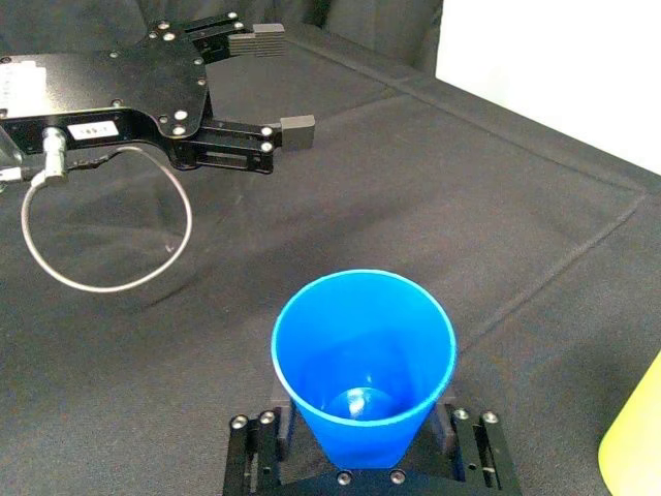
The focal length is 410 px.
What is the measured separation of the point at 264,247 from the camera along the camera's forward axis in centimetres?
29.7

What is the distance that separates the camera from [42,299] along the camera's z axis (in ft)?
0.890

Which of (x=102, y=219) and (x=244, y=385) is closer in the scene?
(x=244, y=385)

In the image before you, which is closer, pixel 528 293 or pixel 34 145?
pixel 34 145

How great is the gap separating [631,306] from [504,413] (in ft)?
0.379

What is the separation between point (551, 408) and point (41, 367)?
11.12 inches

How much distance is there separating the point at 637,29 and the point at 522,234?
0.443 m

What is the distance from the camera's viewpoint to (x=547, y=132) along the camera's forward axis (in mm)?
392

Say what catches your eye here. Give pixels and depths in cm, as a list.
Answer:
- blue cup (363, 363): 19.0 cm

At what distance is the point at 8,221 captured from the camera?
13.06 inches

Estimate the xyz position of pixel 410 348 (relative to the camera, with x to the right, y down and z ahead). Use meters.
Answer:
(0.033, 0.041, 0.178)

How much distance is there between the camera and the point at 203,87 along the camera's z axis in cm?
21.0

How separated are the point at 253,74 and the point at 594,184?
16.22 inches

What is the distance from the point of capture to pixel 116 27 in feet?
1.873

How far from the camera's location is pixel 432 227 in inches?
12.01

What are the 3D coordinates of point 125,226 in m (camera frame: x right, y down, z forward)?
(-0.164, -0.022, 0.318)

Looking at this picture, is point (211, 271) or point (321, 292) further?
point (211, 271)

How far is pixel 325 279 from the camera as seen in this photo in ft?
0.559
